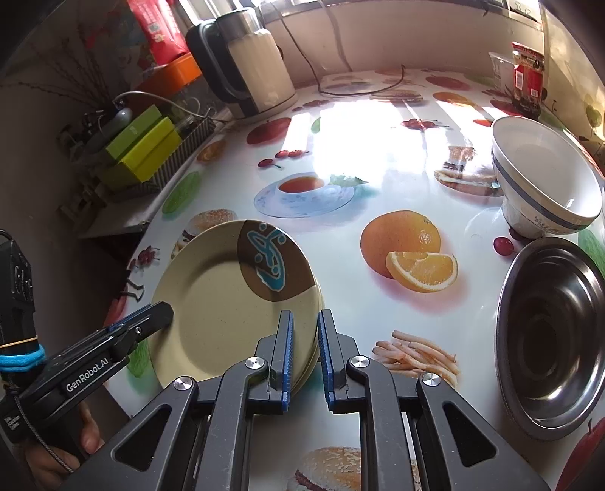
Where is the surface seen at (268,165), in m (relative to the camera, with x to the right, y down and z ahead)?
(-0.043, -0.117, 0.280)

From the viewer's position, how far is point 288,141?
11.81 inches

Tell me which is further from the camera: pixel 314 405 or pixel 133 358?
pixel 133 358

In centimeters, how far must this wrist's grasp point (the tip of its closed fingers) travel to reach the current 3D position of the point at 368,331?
4.6

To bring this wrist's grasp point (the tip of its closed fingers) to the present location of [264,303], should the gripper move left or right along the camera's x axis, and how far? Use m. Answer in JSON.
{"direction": "left", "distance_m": 0.025}

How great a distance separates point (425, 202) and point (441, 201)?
16 mm

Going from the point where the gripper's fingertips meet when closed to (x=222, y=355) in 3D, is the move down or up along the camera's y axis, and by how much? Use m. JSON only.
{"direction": "down", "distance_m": 0.030}

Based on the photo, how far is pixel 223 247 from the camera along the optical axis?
17.4cm

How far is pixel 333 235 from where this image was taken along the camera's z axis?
19.1 centimetres

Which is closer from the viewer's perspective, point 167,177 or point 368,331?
point 368,331

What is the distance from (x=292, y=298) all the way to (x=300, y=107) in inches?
14.89

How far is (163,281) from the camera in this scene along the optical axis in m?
0.17

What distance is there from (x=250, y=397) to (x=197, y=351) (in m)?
0.10

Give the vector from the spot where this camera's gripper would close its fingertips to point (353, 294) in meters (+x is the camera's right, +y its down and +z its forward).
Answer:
(0.035, -0.010, 0.031)

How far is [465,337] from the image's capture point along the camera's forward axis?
0.382ft

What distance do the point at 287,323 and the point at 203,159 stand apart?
374 millimetres

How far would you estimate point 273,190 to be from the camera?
249 mm

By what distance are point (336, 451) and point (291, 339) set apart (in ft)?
0.29

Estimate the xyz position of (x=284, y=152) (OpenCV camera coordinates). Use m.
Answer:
(-0.023, -0.139, 0.286)

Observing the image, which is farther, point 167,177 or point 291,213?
point 167,177

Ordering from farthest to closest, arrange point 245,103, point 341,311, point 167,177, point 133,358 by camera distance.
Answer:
point 167,177 → point 245,103 → point 133,358 → point 341,311

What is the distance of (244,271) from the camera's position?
16.2cm

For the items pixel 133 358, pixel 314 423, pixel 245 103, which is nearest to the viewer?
pixel 314 423

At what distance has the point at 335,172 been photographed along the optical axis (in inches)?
9.15

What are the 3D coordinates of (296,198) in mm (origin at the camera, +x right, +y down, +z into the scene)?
(-6, -58, 229)

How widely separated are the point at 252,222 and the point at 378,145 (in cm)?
17.6

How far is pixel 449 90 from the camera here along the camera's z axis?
0.28 meters
